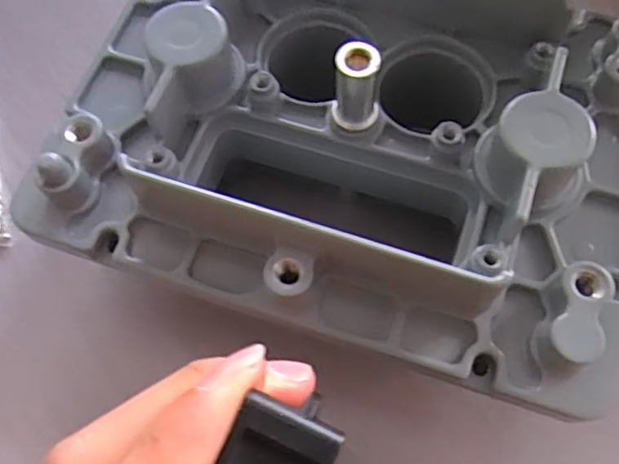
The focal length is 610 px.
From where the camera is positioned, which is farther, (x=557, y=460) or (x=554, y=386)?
(x=557, y=460)

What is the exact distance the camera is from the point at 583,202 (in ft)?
0.508

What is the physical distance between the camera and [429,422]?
0.567 feet

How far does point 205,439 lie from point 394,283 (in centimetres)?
6.3

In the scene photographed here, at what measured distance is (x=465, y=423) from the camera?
173mm

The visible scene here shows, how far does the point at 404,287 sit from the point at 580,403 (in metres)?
0.045

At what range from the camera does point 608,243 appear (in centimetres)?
15.0

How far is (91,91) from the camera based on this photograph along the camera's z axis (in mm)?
174

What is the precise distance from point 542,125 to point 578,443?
90mm

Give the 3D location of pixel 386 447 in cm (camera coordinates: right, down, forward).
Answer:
(2.1, 6.0, 17.0)

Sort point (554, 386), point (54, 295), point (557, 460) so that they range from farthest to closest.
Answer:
point (54, 295) → point (557, 460) → point (554, 386)

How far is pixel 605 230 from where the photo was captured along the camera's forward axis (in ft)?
0.498

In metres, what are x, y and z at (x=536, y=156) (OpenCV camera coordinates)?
(0.051, -0.017, 0.137)

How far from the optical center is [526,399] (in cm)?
13.5

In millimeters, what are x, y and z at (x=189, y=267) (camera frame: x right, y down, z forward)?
(-29, 9, 151)

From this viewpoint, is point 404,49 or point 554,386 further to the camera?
point 404,49

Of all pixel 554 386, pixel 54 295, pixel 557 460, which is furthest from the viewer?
pixel 54 295

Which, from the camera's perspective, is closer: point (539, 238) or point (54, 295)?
point (539, 238)

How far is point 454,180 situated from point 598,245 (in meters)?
0.038

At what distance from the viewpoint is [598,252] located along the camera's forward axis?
0.149 metres

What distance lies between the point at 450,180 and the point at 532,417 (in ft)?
0.235

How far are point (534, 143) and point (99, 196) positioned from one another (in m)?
0.109

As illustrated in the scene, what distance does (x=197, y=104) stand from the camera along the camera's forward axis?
16.8 centimetres
